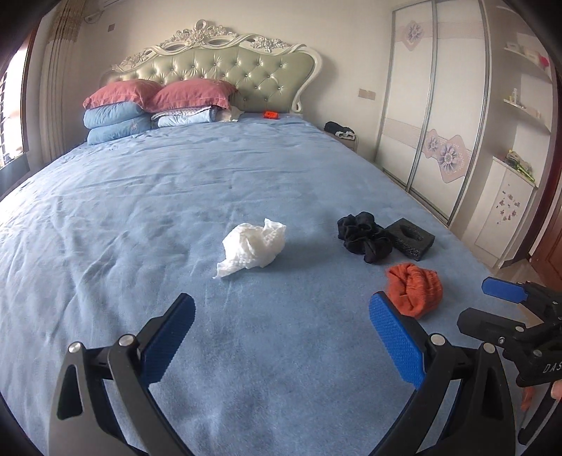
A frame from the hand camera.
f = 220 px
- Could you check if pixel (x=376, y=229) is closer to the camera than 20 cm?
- no
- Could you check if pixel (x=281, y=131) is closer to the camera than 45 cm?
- no
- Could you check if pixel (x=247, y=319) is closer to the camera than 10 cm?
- no
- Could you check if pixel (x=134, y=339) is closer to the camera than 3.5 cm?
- no
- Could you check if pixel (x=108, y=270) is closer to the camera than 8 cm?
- no
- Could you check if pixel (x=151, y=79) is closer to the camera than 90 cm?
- no
